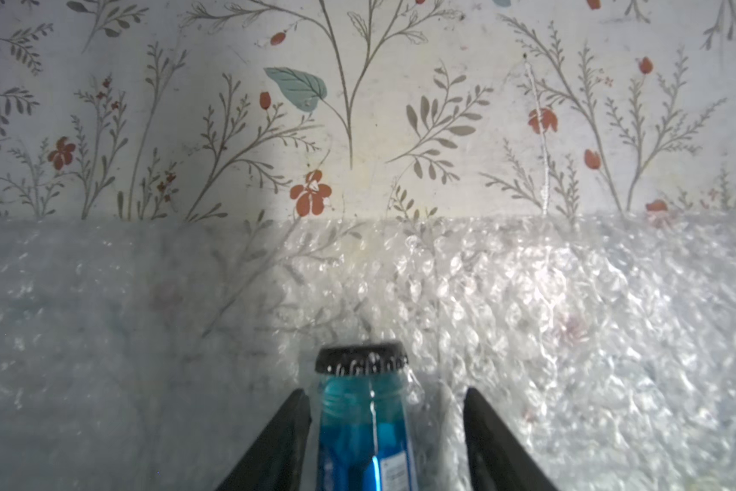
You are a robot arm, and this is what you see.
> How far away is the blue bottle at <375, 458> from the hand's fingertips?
0.9 in
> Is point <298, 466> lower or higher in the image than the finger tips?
lower
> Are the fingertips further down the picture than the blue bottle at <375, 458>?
no
